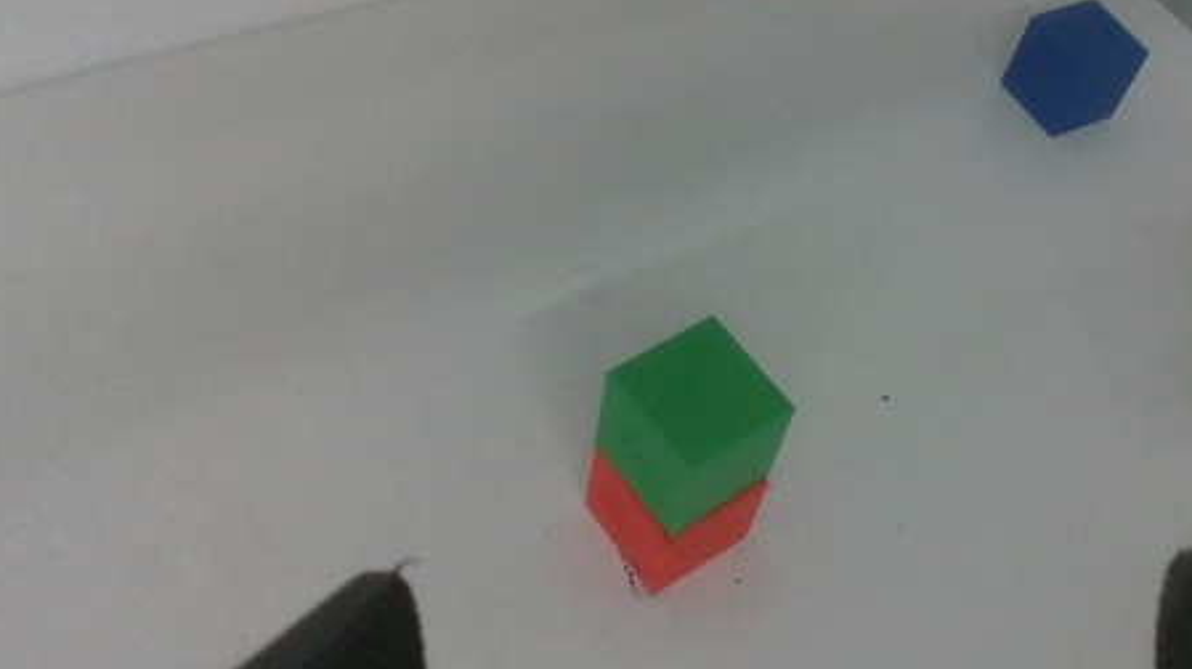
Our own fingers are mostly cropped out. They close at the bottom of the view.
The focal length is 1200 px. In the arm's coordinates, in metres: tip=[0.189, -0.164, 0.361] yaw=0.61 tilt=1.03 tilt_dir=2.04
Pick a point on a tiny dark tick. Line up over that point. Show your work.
Tiny dark tick: pixel (630, 580)
Spot straight below the gripper: below the picture
Gap right in the picture: about 0.015 m
Gap up in the picture: about 0.170 m
Picture right, in the arm's axes = (cos(yaw), sin(yaw)) = (cos(0.61), sin(0.61)) = (0.820, 0.573)
Picture up, in the arm's axes = (-sin(yaw), cos(yaw)) = (-0.573, 0.820)
Move = gap right * picture right + gap up * picture up = 0.015 * (0.820, 0.573) + 0.170 * (-0.573, 0.820) = (-0.085, 0.148) m
Target = tip + move = (0.189, -0.164) + (-0.085, 0.148) = (0.104, -0.016) m
Distance to move = sqrt((-0.085)^2 + 0.148^2) = 0.171 m
Lined up already (within 0.02 m)? 0.171 >= 0.02, so no
